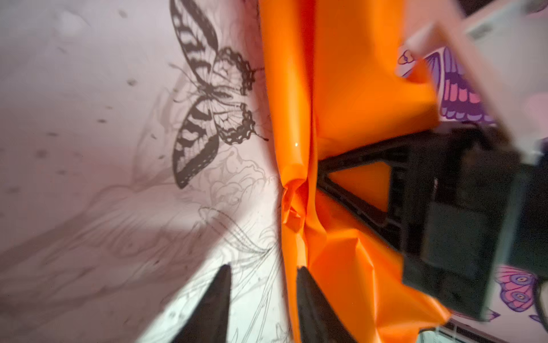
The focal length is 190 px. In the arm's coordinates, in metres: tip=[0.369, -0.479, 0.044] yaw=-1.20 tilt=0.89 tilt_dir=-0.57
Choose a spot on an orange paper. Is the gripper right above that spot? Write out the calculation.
Orange paper: pixel (341, 101)
Where the gripper would land: (227, 259)
Gap right in the image ≈ 0.037 m
Gap up in the image ≈ 0.084 m
Image right, in the arm's axes = (cos(yaw), sin(yaw)) = (cos(-1.20), sin(-1.20)) = (0.362, -0.932)
Image up, in the arm's axes = (-sin(yaw), cos(yaw)) = (0.932, 0.362)
Move = gap right × image right + gap up × image up = 0.037 × (0.362, -0.932) + 0.084 × (0.932, 0.362) = (0.092, -0.004) m
Target = tip + move = (0.369, -0.479) + (0.092, -0.004) = (0.461, -0.483) m
Distance to move = √(0.092² + (-0.004)²) = 0.092 m
Lined up (within 0.02 m)? 0.092 ≥ 0.02, so no
